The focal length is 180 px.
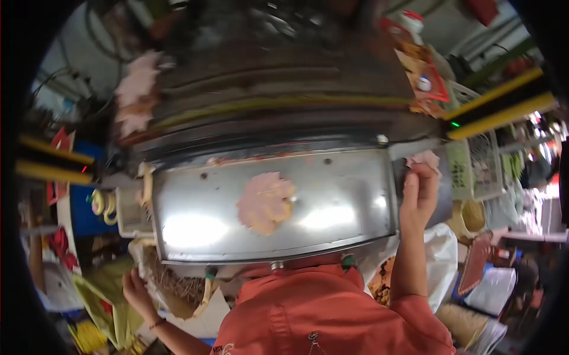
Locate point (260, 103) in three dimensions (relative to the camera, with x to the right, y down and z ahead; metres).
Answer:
(-0.042, -0.097, 0.210)

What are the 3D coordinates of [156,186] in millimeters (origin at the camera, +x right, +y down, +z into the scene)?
(-309, 11, 322)

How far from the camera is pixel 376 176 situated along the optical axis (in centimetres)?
38.2

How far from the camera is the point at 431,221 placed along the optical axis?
40.4 centimetres

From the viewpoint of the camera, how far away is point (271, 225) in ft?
1.018

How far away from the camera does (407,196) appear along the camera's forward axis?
0.755ft

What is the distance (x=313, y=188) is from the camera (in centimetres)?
35.6

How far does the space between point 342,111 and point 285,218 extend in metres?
0.198

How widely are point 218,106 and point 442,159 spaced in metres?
0.515

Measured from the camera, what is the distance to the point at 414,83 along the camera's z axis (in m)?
0.288

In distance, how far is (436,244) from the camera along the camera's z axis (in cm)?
54.4

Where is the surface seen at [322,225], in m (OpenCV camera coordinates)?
(0.056, 0.088, 0.354)

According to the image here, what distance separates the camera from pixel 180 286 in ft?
1.424

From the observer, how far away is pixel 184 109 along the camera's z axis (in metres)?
0.185
